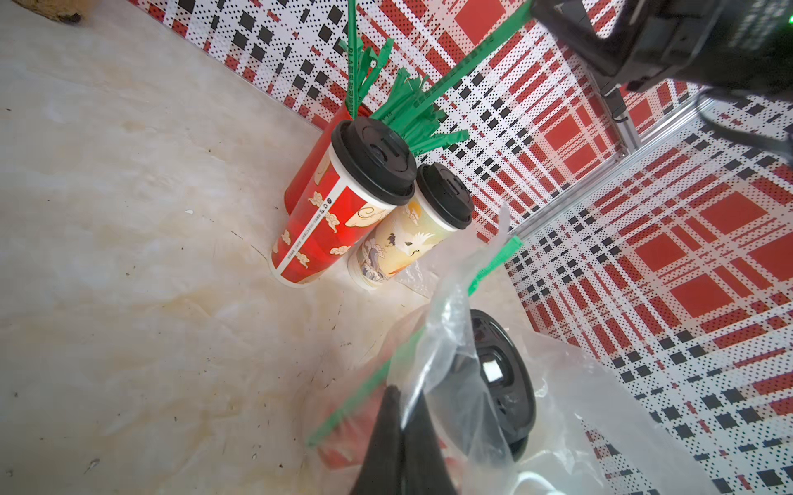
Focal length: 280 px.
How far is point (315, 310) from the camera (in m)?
0.325
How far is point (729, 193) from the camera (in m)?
0.606
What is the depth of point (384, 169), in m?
0.221
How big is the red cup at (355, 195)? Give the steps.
Actual size: about 17.2 cm
Opposite edges: (312, 279), (390, 129)
Size in pixels = sqrt((390 - 312)^2 + (279 - 129)^2) = 169 px
